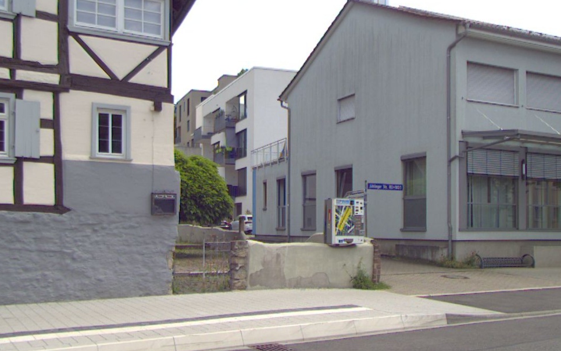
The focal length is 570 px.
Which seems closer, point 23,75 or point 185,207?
point 23,75

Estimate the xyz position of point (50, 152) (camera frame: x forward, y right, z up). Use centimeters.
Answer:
(1030, -426, 41)

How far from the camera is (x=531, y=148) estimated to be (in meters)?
22.4

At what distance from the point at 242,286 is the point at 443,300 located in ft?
13.3

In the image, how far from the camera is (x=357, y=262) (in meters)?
14.0

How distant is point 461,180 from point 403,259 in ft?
11.0

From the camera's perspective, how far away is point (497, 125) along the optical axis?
62.6 feet

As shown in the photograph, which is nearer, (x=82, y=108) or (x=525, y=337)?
(x=525, y=337)

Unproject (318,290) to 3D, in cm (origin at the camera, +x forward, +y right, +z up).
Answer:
(1166, 77, -227)

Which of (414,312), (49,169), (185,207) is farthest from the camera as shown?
(185,207)

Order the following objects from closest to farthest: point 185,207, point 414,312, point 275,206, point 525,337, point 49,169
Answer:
point 525,337, point 414,312, point 49,169, point 185,207, point 275,206

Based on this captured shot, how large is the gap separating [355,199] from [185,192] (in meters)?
8.95

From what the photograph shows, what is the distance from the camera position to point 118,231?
10806 mm

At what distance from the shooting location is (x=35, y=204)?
1000 centimetres

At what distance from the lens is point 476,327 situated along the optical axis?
29.8 feet

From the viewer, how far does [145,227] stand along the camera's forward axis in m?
11.1

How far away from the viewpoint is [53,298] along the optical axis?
10079 millimetres

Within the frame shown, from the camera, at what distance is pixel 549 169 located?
22.7m

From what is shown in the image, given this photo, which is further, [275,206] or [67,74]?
[275,206]

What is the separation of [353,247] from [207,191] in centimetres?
887

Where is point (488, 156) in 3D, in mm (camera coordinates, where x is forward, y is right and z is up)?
(21143, 7323, 616)

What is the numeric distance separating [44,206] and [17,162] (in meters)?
0.89

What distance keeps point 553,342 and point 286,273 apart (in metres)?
6.02
